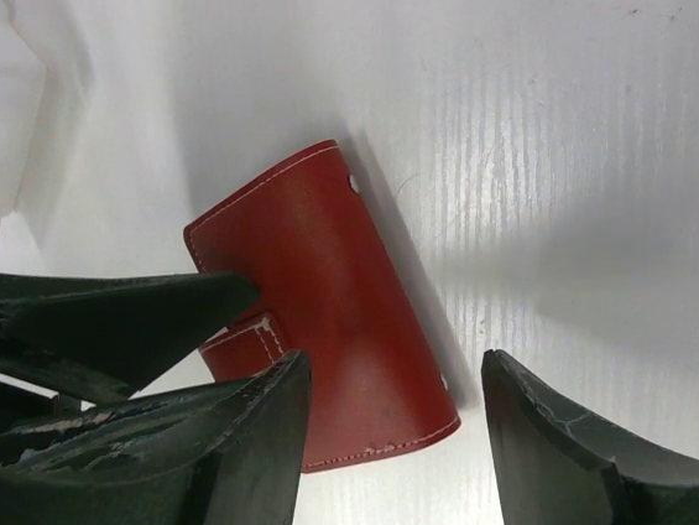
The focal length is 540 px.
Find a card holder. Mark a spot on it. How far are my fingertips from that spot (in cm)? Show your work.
Where the fingertips would meet: pixel (394, 359), depth ~ 15.0 cm
Card holder: pixel (324, 297), depth ~ 17.8 cm
Ahead = object depth - fingertip depth = 17.8 - 15.0 = 2.8 cm
Right of the fingertips ~ -2.4 cm
Down from the fingertips ~ -1.7 cm
Distance = sqrt(ahead**2 + right**2 + down**2) = sqrt(2.8**2 + (-2.4)**2 + (-1.7)**2) = 4.1 cm
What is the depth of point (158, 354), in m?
0.185
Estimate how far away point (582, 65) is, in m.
0.138
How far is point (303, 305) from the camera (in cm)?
18.2
